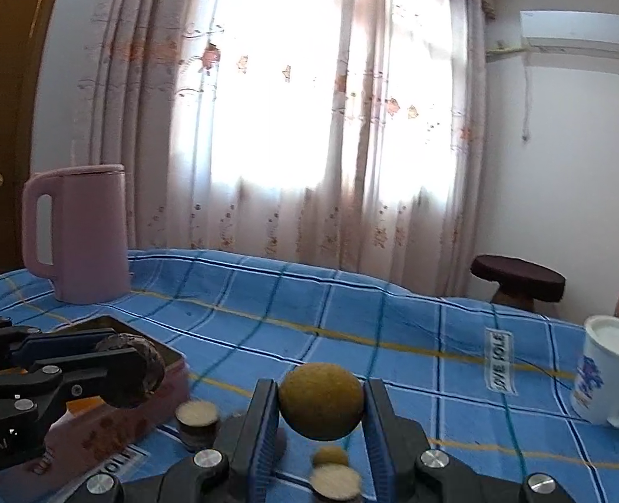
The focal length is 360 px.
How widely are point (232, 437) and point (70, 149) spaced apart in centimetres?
112.6

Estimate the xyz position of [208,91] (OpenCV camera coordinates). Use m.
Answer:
(-0.346, -0.562, 1.136)

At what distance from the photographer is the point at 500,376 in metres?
0.366

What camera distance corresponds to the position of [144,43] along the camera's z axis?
0.965 metres

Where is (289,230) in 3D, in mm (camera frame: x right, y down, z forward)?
(-83, -87, 1497)

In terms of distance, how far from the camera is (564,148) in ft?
6.277

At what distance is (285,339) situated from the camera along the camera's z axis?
17.08 inches

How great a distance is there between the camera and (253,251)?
55.81 inches

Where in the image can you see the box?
[172,365]

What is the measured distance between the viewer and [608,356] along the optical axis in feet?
0.834

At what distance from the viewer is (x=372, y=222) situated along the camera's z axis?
5.839 feet

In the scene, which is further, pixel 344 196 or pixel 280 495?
pixel 344 196

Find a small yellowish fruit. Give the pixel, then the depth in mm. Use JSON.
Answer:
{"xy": [331, 457], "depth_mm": 221}

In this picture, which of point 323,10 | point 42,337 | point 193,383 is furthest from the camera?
point 323,10

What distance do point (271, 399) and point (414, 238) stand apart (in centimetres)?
214.0

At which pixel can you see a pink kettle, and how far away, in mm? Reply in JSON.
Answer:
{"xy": [78, 235], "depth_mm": 475}

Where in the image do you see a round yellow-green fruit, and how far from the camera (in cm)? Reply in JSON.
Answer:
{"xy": [322, 401], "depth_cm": 10.1}

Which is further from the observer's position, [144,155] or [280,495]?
[144,155]

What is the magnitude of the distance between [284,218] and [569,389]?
124.5 cm

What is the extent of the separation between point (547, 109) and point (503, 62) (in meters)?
0.504

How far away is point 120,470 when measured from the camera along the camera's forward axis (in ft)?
0.651
